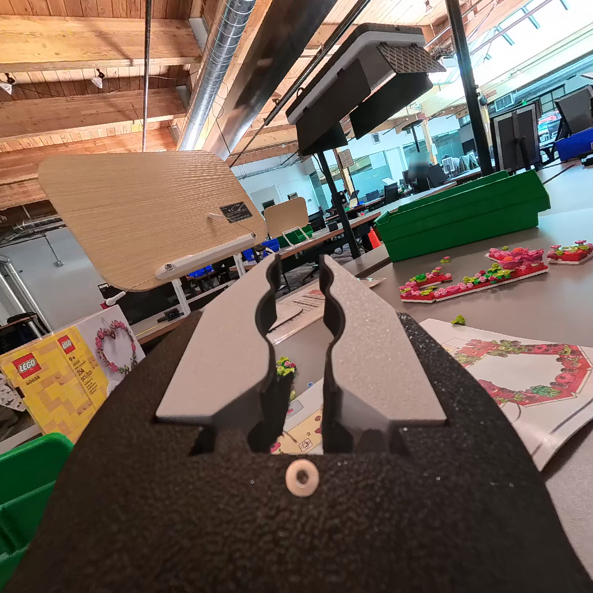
quick q: the yellow set box @ <58, 377> farther from cam than pixel <162, 328>?
No
Which is closest to the camera between the instruction booklet @ <527, 377> and the stand @ <147, 212>?
The instruction booklet
What's the 3D distance the instruction booklet @ <527, 377> to the stand @ <147, 212>, in metres?
Approx. 0.525 meters
camera to pixel <386, 543> longer than camera to pixel <572, 315>?
No
For pixel <388, 376> and pixel <552, 390>, which is farther from the camera?
Pixel <552, 390>
distance camera pixel <285, 235>
Measure in metres.
Approx. 2.238 meters
How distant is the yellow set box @ <58, 377> from pixel <386, 543>, in metres?
Approx. 0.389 meters
